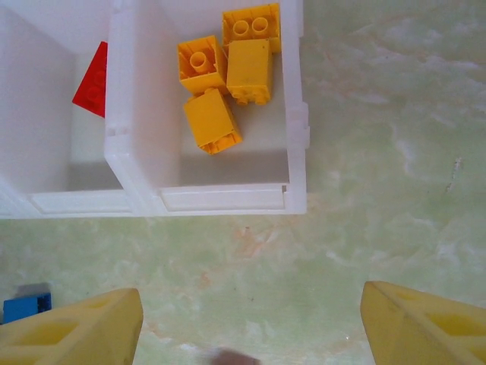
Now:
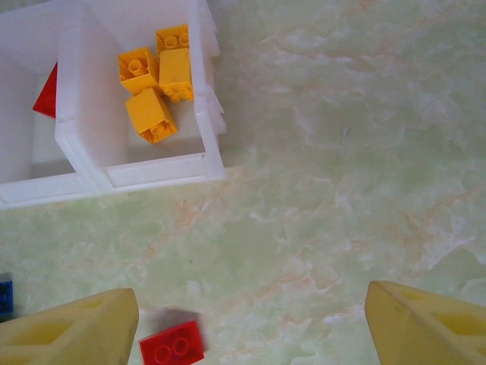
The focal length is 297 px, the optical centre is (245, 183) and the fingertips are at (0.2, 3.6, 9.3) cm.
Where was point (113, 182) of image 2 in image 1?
[168, 205]
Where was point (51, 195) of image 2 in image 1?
[94, 209]
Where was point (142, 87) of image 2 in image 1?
[205, 87]
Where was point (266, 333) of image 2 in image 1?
out of view
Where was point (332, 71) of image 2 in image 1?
[447, 79]
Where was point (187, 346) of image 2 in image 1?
out of view
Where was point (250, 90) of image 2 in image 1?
[335, 97]
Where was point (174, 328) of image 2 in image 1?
out of view
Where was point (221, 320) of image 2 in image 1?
out of view
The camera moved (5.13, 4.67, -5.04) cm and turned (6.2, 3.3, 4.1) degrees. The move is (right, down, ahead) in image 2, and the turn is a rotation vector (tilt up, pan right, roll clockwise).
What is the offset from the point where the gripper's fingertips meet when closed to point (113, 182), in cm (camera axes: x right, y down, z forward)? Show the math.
Match in image 1: (168, 205)
Lens distortion: small
With the camera's turn undone = (168, 205) rotated by (-6.2, -3.3, -4.1) degrees = (151, 245)
Disparity in y = 245 − 182 = 63 px
Pixels from centre = 245 − 183 = 62 px
Depth = (focal length × move down − pixels from centre × move ahead) ÷ disparity = (297 × 4.67 − 62 × (-5.04)) ÷ 63 = (1386.99 − (-312.48)) ÷ 63 = 1699.47 ÷ 63 = 27.0 cm
Right of the camera = (x − centre x) × depth ÷ focal length = (113 − 245) × 27.0 ÷ 297 = -12.0 cm
Down from the camera = (y − centre y) × depth ÷ focal length = (182 − 183) × 27.0 ÷ 297 = -0.1 cm
Offset = (right, down, depth) − fingertips = (-12.0, -0.1, 27.0) − (0.2, 3.6, 9.3) = (-12.2, -3.7, 17.7) cm
Between the fingers? no
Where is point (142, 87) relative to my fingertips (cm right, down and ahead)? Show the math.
Match in image 1: (205, 87)
Lens distortion: small
With the camera's turn undone = (205, 87) rotated by (-6.2, -3.3, -4.1) degrees = (183, 124)
Disparity in x = 183 − 142 = 41 px
Pixels from centre = 183 − 245 = -62 px
Depth = (focal length × move right − pixels from centre × move ahead) ÷ disparity = (297 × 5.13 − (-62) × (-5.04)) ÷ 41 = (1523.61 − 312.48) ÷ 41 = 1211.13 ÷ 41 = 29.5 cm
Right of the camera = (x − centre x) × depth ÷ focal length = (142 − 245) × 29.5 ÷ 297 = -10.2 cm
Down from the camera = (y − centre y) × depth ÷ focal length = (87 − 183) × 29.5 ÷ 297 = -9.5 cm
Offset = (right, down, depth) − fingertips = (-10.2, -9.5, 29.5) − (0.2, 3.6, 9.3) = (-10.4, -13.1, 20.2) cm
Between the fingers? no
